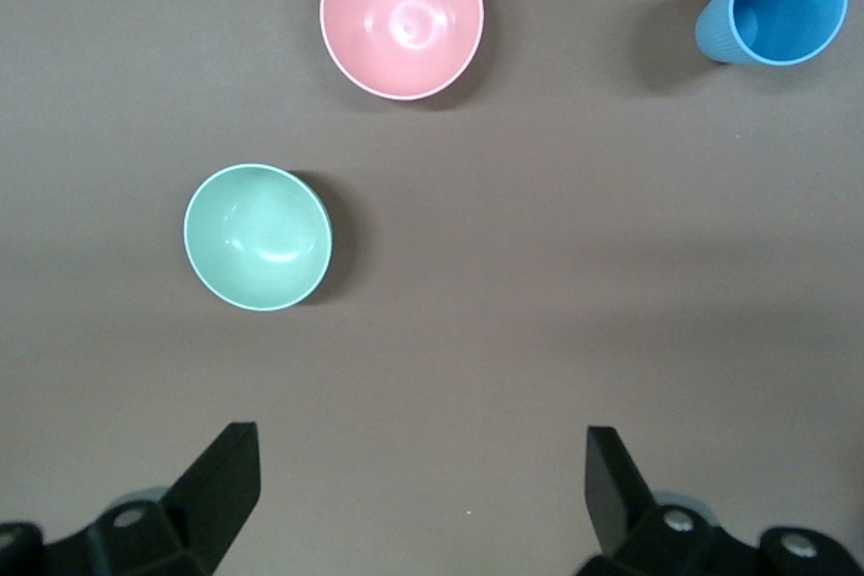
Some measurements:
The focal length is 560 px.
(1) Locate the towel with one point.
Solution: I can't find the towel in this picture.
(2) Find a pink bowl and give the pixel.
Solution: column 402, row 13
